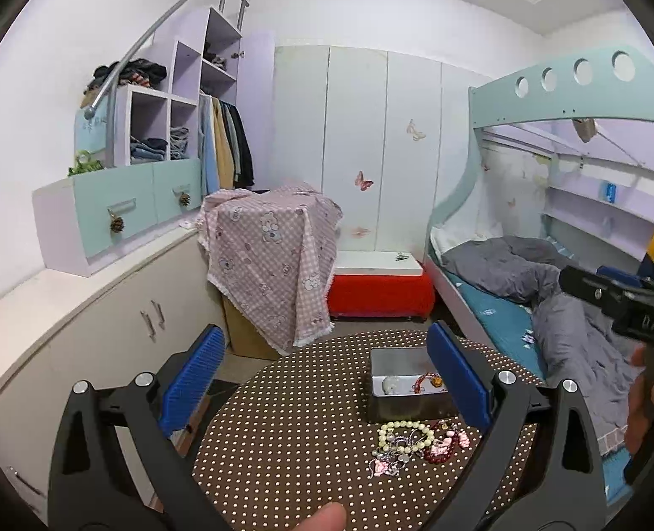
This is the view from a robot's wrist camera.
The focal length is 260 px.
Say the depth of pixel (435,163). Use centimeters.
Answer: About 155.9 centimeters from the camera.
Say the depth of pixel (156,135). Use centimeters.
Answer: About 79.0 centimeters from the camera.
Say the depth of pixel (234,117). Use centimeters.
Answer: About 124.4 centimeters from the camera.
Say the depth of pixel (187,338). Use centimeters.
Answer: About 90.1 centimeters from the camera.
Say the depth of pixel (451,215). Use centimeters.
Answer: About 166.8 centimeters from the camera.
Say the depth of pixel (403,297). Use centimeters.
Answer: About 156.3 centimeters from the camera.
